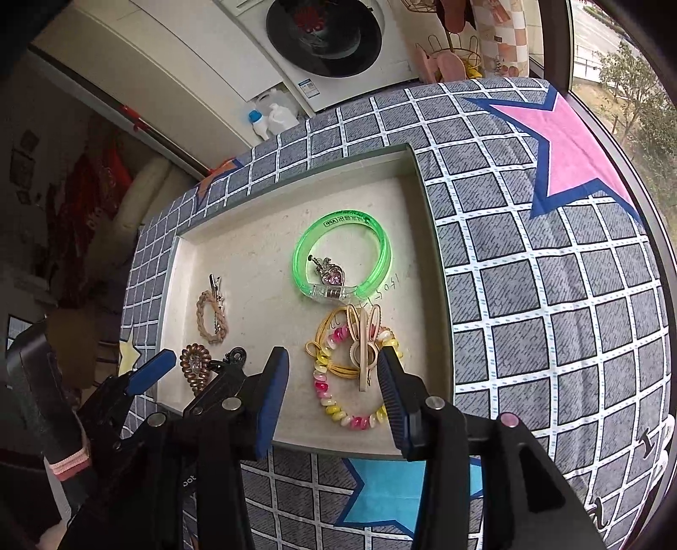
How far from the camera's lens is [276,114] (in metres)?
1.005

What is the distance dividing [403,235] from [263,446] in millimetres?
161

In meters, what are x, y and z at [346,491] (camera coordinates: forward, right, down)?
(0.147, 0.011, 0.148)

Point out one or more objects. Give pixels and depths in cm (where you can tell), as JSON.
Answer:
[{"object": "pink-yellow coil tie", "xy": [356, 381]}, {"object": "green bangle", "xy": [341, 259]}, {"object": "beige clip", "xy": [365, 351], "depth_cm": 15.6}]

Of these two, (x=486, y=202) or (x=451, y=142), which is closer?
(x=486, y=202)

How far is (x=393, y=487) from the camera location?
135 millimetres

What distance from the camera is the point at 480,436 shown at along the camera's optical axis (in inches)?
2.48

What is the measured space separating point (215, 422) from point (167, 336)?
243mm

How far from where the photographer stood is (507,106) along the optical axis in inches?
6.58

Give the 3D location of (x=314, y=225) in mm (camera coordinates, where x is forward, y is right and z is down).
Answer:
(204, -14, -51)

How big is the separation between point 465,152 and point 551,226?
0.314 ft

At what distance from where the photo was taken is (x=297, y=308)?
20.4cm

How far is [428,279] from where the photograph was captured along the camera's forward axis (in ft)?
0.539

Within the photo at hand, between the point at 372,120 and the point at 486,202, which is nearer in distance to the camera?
the point at 486,202

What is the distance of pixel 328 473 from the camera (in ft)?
0.518

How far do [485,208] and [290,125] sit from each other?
1.198 m

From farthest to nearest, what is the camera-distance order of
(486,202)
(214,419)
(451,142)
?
(451,142) > (486,202) > (214,419)

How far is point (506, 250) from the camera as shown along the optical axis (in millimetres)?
145
